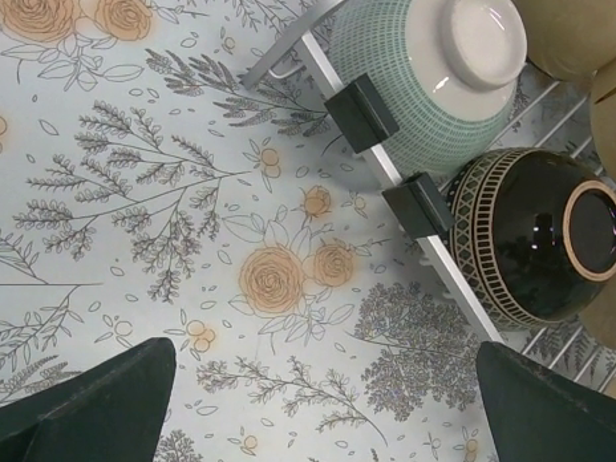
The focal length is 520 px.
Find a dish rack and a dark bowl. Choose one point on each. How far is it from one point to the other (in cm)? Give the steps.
Dish rack: pixel (296, 45), depth ≈ 24.3 cm
Dark bowl: pixel (535, 240), depth ≈ 26.4 cm
Offset in the image plane ≈ 15.0 cm
Depth offset = 26.4 − 24.3 = 2.1 cm
Straight-line distance = √(offset in the image plane² + depth offset²) = √(15.0² + 2.1²) = 15.1 cm
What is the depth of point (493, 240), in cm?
27.1
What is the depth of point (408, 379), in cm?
34.3
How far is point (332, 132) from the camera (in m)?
0.323
